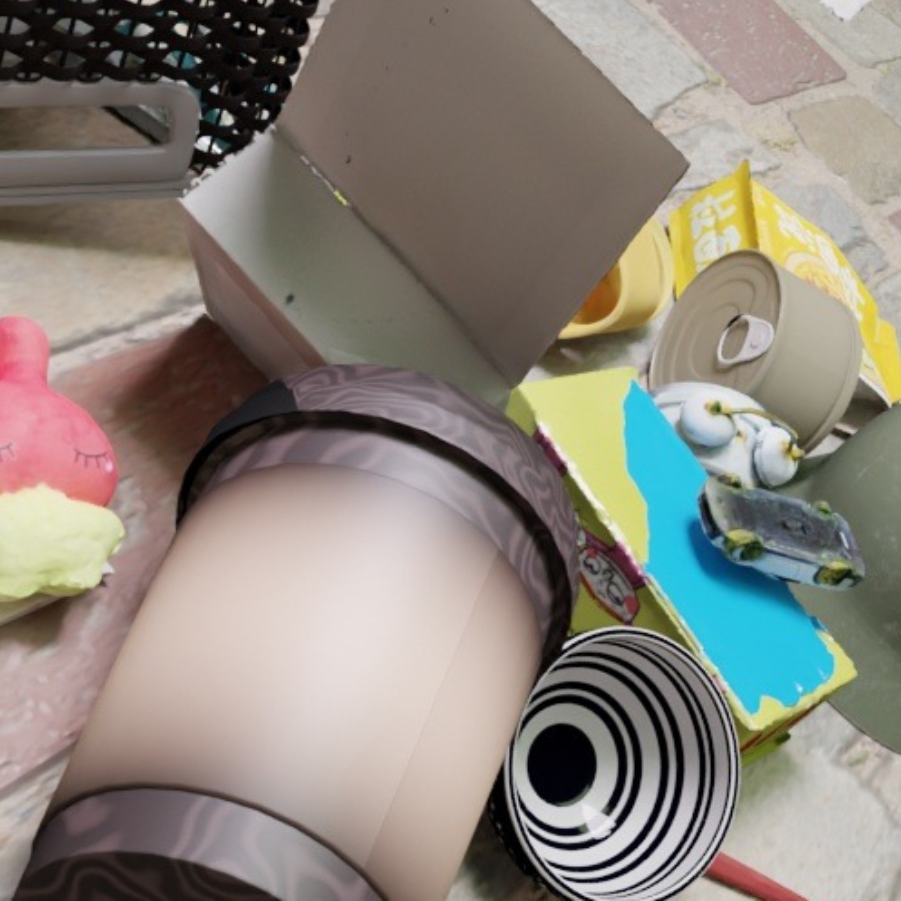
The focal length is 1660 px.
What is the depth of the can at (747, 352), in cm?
108.1
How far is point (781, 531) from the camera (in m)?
0.873
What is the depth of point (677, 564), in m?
0.854
